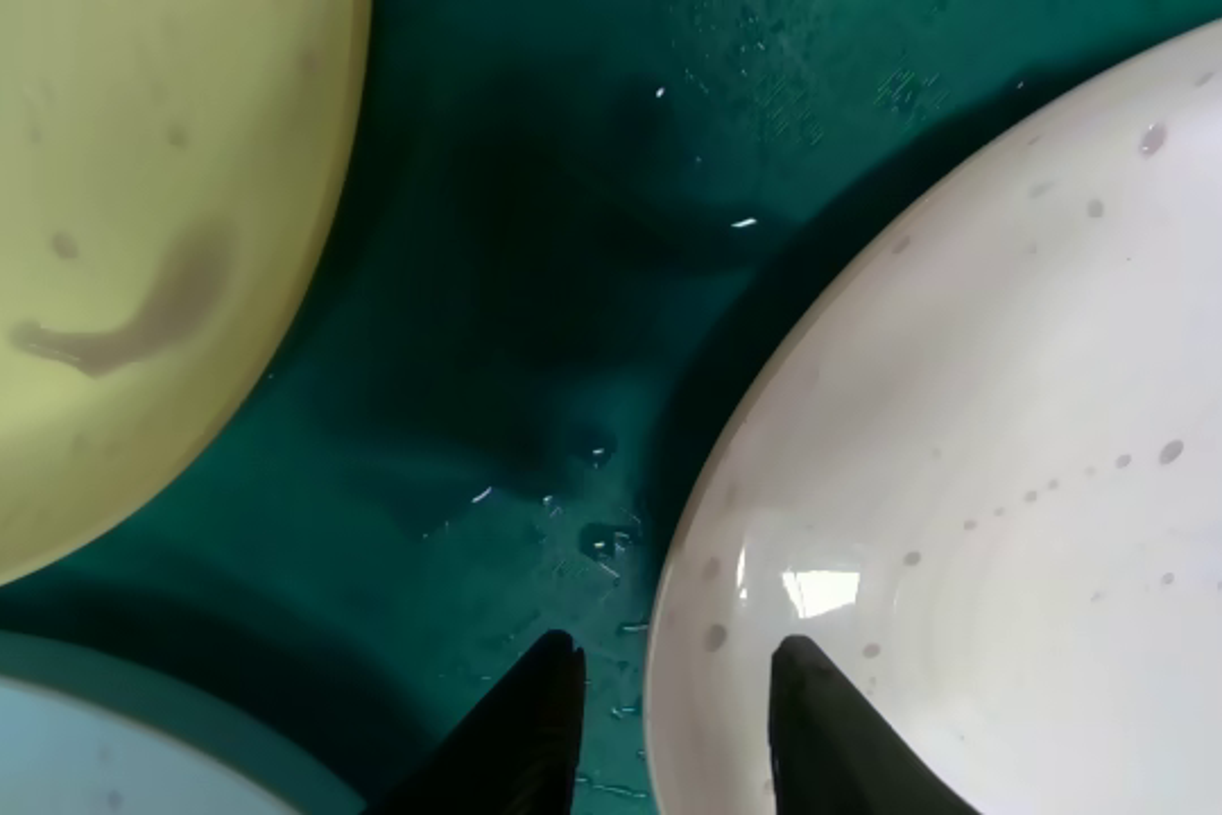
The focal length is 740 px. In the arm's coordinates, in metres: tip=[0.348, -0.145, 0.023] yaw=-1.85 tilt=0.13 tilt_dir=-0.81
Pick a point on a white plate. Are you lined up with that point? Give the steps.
White plate: pixel (1023, 490)
Where the gripper would land: (662, 583)
Offset right in the picture: about 0.058 m
Offset up in the picture: about 0.013 m
Picture right, in the arm's axes = (cos(yaw), sin(yaw)) = (cos(-1.85), sin(-1.85)) = (-0.276, -0.961)
Picture up, in the arm's axes = (-sin(yaw), cos(yaw)) = (0.961, -0.276)
Move = offset right * picture right + offset up * picture up = 0.058 * (-0.276, -0.961) + 0.013 * (0.961, -0.276) = (-0.004, -0.059) m
Target = tip + move = (0.348, -0.145) + (-0.004, -0.059) = (0.344, -0.204) m
Length of the move = sqrt((-0.004)^2 + (-0.059)^2) = 0.059 m
Lined up (within 0.02 m)? 0.059 >= 0.02, so no
